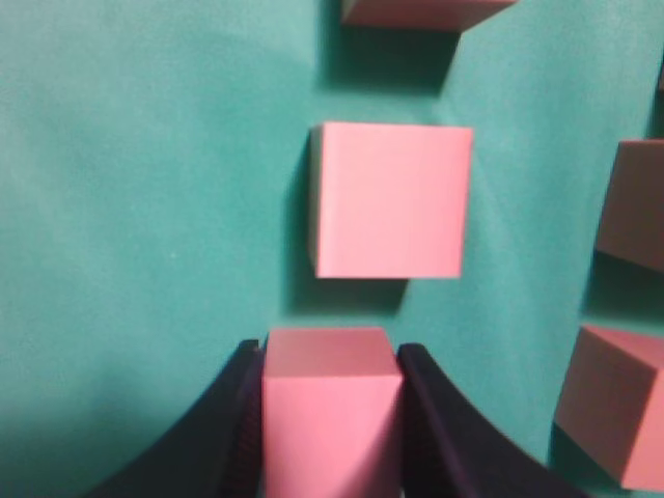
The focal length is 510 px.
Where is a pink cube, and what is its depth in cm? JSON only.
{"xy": [330, 416], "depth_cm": 10.5}
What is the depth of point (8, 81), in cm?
11.3
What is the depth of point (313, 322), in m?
0.132
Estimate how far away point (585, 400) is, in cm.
13.6
